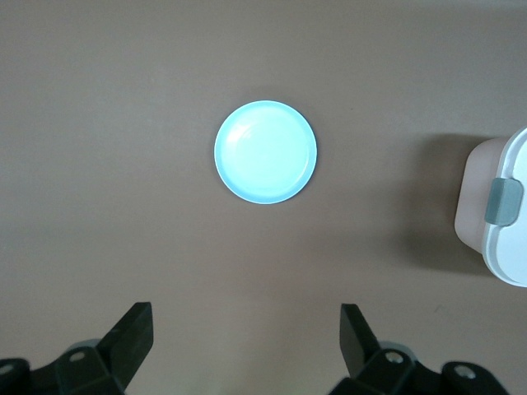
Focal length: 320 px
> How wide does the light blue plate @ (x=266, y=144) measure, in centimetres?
It measures about 18.5 centimetres.
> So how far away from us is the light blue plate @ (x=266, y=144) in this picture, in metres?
0.585 metres or so.
